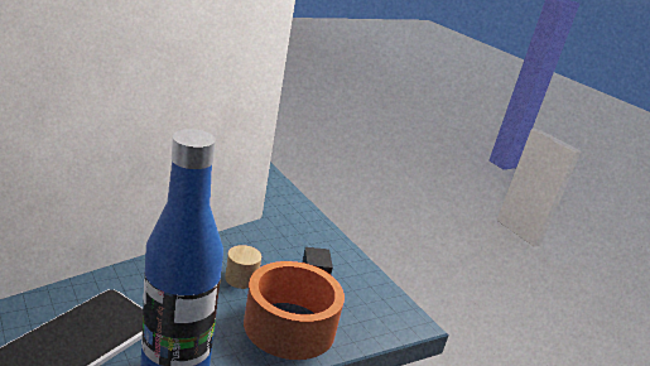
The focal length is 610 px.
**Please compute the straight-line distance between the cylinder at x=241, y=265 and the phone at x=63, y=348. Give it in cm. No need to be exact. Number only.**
20

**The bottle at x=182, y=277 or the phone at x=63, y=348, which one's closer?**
bottle

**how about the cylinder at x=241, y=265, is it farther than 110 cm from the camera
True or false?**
False.

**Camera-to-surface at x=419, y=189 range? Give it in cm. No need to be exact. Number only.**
297

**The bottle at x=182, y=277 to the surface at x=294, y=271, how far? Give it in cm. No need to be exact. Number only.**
20

